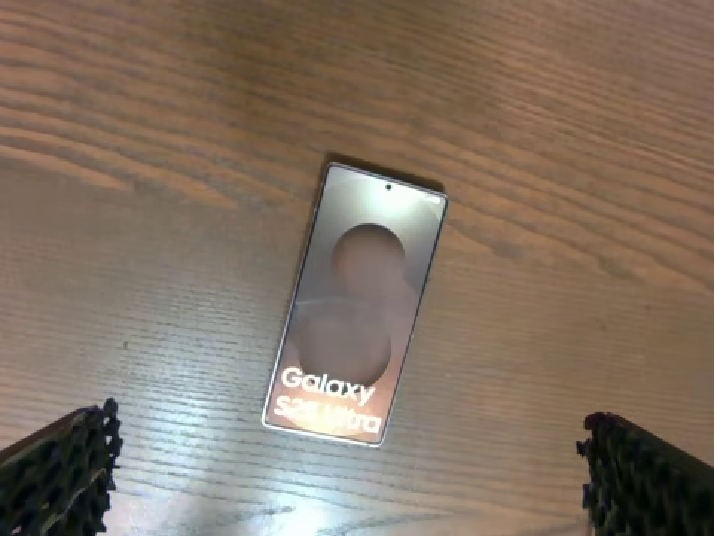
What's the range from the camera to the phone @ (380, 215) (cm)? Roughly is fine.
29
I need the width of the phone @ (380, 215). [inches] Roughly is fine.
3
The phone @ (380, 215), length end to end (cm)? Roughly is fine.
16
